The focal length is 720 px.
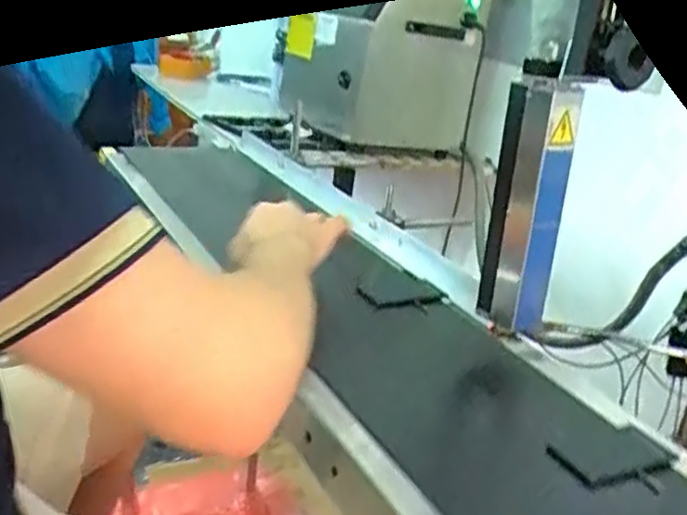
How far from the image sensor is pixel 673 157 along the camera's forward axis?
163.5cm

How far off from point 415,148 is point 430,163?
0.440 feet

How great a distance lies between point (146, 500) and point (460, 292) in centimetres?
83.5

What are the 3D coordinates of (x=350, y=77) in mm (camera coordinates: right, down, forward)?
(17, -421, 1677)

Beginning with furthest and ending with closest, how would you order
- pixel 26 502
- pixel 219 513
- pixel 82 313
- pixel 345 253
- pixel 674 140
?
1. pixel 674 140
2. pixel 219 513
3. pixel 345 253
4. pixel 26 502
5. pixel 82 313

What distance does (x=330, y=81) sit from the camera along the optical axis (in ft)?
5.714

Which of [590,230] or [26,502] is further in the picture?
[590,230]

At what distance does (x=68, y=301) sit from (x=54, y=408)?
1.755ft

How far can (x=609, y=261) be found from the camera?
1.723 meters

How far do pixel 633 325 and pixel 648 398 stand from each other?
34.9 centimetres

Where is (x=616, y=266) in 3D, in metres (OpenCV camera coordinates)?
(0.660, 0.021, 1.738)

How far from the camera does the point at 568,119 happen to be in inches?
23.12

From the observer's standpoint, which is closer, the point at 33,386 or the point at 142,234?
the point at 142,234

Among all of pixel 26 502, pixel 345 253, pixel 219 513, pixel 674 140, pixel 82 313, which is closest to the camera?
pixel 82 313

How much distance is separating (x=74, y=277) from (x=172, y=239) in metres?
0.077

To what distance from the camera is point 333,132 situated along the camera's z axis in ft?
6.450

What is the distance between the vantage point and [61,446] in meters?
0.855

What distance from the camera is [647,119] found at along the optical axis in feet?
5.106

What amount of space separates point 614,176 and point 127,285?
1.474 m

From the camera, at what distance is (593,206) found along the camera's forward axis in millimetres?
1629

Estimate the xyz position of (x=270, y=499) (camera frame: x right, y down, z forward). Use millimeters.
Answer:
(-162, 536, 1587)

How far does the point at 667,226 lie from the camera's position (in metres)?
1.717
